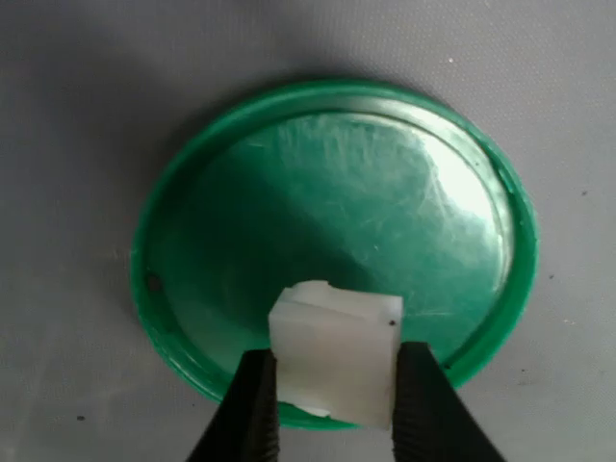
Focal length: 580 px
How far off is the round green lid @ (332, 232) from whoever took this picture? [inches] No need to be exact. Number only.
5

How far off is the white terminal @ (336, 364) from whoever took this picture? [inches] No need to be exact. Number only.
5

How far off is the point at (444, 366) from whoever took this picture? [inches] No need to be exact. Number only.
6

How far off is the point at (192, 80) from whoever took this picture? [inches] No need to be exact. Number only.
4

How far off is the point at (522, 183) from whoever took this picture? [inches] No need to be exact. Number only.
5

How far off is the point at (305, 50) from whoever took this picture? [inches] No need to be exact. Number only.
4

